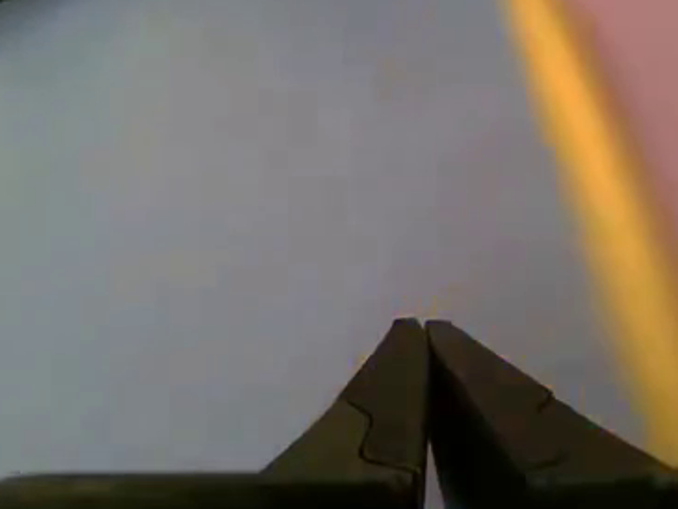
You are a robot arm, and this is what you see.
Is the surface at (290, 169) less than 30 centimeters from the camera?
=> yep
nearer the camera? the surface at (587, 404) or the blue sheet at (155, 205)
=> Going with the surface at (587, 404).
Is the camera closer to the surface at (493, 229) than to the surface at (339, 158)?
=> yep
